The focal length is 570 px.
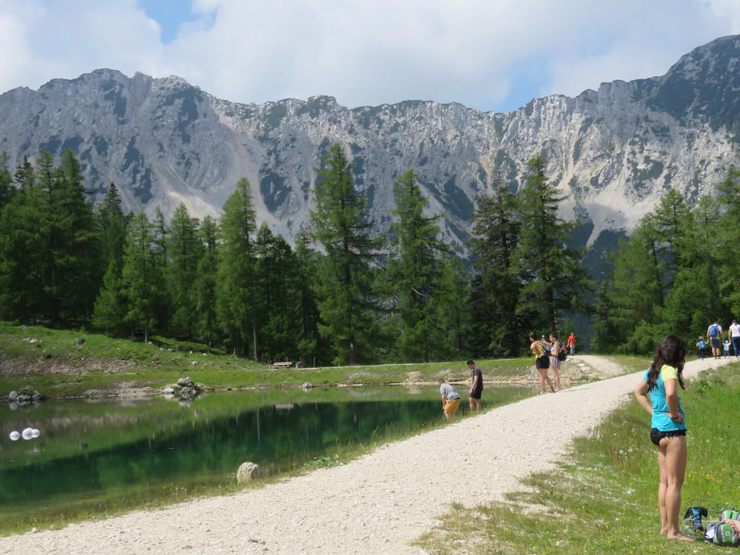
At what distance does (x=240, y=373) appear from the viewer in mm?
48058

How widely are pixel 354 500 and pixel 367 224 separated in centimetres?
4472

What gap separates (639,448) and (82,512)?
12.6m

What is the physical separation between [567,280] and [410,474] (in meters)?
42.7

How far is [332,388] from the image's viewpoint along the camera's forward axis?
4428 cm

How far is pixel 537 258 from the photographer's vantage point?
170 ft

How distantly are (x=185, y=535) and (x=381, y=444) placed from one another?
8.46 metres

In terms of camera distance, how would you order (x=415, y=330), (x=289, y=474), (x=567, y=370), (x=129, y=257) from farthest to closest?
(x=129, y=257), (x=415, y=330), (x=567, y=370), (x=289, y=474)

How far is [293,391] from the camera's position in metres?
43.3

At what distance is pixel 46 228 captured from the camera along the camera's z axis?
6201 centimetres

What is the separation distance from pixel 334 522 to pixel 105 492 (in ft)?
30.0

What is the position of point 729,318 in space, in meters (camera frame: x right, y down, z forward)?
(34.55, 3.97, 54.05)

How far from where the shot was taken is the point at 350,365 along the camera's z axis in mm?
50870

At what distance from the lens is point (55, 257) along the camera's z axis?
205 feet

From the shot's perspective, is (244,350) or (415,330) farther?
(244,350)

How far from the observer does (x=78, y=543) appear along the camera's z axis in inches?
342

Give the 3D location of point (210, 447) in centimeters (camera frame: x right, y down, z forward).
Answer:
(-584, 625, 2128)

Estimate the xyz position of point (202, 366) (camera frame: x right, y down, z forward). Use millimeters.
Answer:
(-14913, 7976, 51767)

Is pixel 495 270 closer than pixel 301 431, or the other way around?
pixel 301 431

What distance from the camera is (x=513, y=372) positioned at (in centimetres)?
4107

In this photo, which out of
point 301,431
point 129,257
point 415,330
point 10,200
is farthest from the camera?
point 10,200

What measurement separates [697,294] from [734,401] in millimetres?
36201
